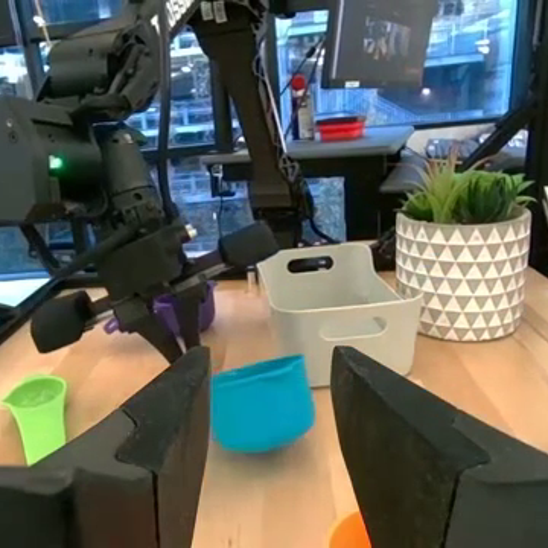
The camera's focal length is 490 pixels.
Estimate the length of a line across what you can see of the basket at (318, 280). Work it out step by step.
Actual size ≈ 12.9 cm
Edge pixels: (273, 323), (421, 300)
Size in the image = √((421 − 273)² + (323 − 300)²) = 150 px
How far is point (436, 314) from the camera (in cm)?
51.5
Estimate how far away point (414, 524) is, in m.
0.069
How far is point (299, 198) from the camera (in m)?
0.725
